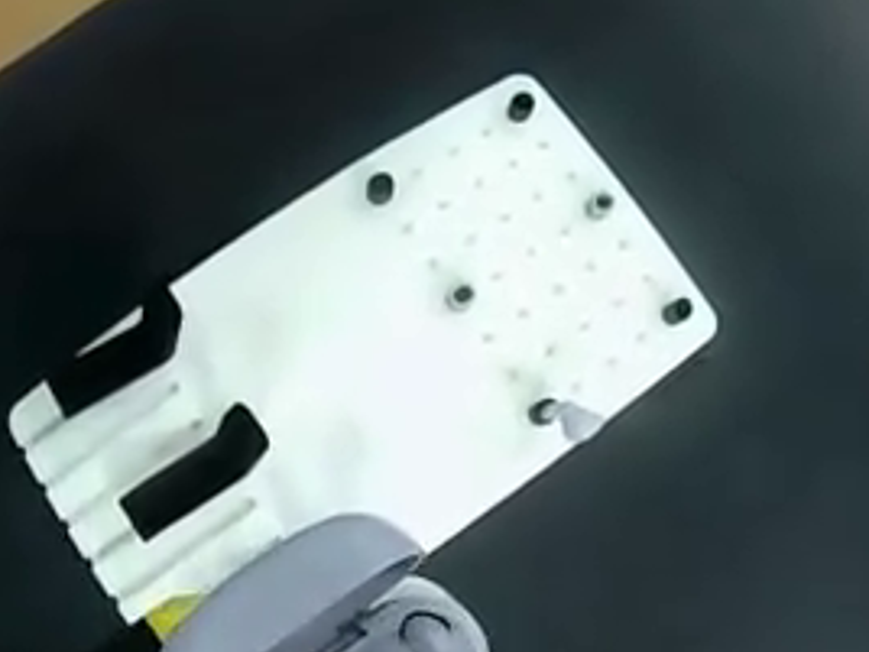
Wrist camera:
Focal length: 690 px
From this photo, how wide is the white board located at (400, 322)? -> 16.0 cm.
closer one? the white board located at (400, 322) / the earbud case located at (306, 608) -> The earbud case.
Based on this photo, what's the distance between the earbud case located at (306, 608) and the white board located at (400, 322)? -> 20.8 cm.
